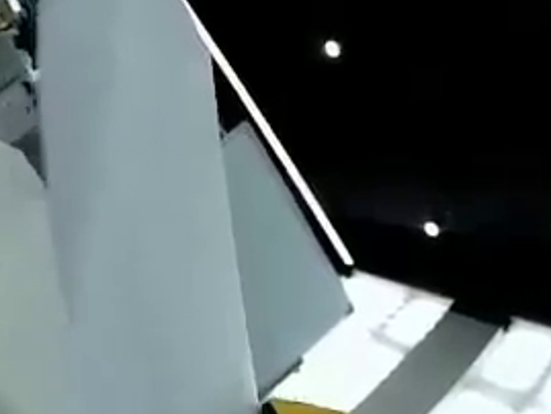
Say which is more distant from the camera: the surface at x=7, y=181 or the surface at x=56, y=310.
the surface at x=7, y=181
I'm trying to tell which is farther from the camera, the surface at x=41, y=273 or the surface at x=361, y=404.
the surface at x=361, y=404
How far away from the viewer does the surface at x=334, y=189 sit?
459 cm
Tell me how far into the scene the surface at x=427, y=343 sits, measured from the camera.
345 cm
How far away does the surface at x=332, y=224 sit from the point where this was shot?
503 cm
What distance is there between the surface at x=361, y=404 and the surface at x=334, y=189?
225 cm
